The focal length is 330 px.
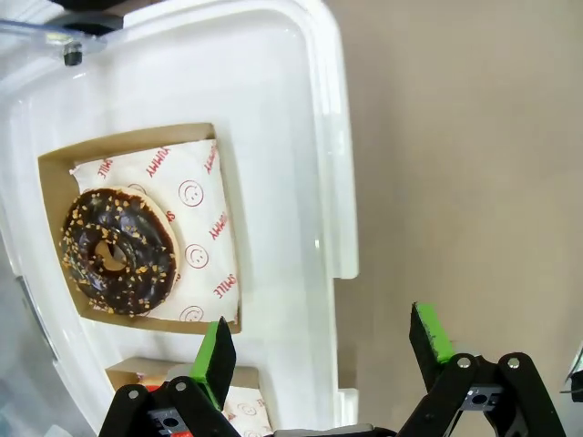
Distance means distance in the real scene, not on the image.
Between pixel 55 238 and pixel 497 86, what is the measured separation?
328 millimetres

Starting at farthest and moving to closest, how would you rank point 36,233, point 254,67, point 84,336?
point 84,336 > point 36,233 > point 254,67

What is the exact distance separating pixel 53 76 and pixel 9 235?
153 mm

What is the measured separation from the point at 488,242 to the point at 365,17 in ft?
0.561

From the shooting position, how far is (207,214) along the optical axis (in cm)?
21.0

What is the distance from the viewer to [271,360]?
0.238 meters

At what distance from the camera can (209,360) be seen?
11.1 centimetres

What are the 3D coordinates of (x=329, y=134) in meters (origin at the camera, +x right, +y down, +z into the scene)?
(0.021, -0.048, 0.173)

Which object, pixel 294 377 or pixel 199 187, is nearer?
pixel 199 187

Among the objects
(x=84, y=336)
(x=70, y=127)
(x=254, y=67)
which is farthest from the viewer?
(x=84, y=336)

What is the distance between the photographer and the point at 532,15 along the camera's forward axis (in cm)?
15.2

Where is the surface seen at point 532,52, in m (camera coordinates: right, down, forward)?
(0.168, -0.118, 0.162)

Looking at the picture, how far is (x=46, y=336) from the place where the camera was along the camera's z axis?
0.255m

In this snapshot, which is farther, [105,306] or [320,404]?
[320,404]

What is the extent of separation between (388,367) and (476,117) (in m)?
0.197

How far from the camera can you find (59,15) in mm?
160

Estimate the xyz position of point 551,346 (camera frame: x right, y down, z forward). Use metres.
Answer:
(0.246, 0.116, 0.225)

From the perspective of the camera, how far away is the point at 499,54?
0.546 ft

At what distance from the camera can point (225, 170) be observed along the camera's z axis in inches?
7.85

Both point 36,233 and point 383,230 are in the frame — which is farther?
point 36,233

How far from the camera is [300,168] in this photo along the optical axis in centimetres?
19.5

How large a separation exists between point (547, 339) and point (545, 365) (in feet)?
0.121

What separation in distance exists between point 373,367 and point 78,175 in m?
0.273
